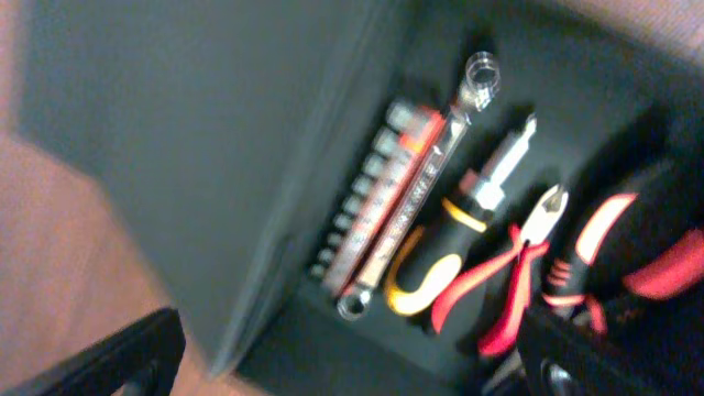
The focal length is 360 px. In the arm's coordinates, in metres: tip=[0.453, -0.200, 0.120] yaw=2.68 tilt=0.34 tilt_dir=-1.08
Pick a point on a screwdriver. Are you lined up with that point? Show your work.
Screwdriver: pixel (426, 265)
Where the gripper would land: (405, 211)
Gap right in the image ≈ 0.014 m
Gap up in the image ≈ -0.026 m
Image right, in the arm's axes = (cos(yaw), sin(yaw)) = (cos(2.68), sin(2.68)) = (-0.895, 0.445)
Image up, in the arm's axes = (-sin(yaw), cos(yaw)) = (-0.445, -0.895)
Move = gap right · image right + gap up · image up = 0.014 · (-0.895, 0.445) + (-0.026) · (-0.445, -0.895) = (-0.001, 0.029) m
Goal = tip + move = (0.453, -0.200) + (-0.001, 0.029) = (0.452, -0.171) m
Distance to move = √((-0.001)² + 0.029²) = 0.029 m
Lined up (within 0.02 m)? 0.029 ≥ 0.02, so no
